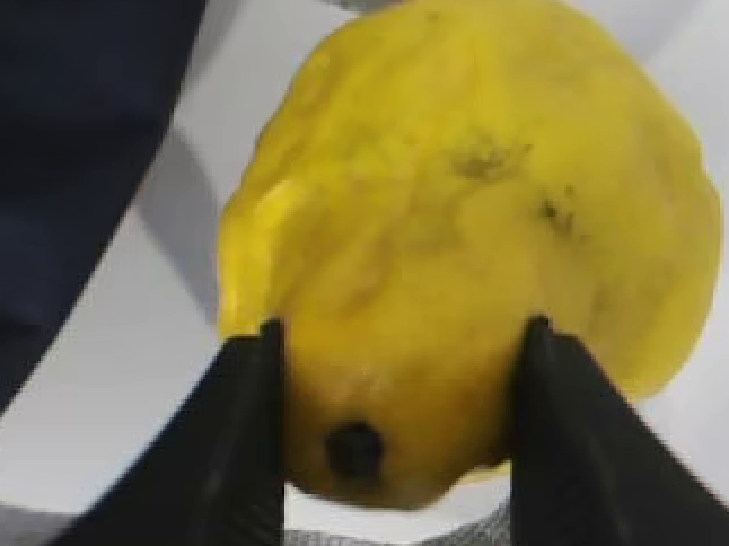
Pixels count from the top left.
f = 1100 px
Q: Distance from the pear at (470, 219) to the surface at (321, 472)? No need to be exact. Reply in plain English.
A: Roughly 3cm.
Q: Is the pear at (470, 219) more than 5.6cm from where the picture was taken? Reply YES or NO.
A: YES.
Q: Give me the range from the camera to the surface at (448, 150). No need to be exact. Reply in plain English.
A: Its depth is about 13cm.
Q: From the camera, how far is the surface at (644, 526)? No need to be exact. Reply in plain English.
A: Around 8cm.
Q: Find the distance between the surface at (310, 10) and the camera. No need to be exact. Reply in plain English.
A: 24cm or so.
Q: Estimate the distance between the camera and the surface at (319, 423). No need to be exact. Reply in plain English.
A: Its depth is about 11cm.
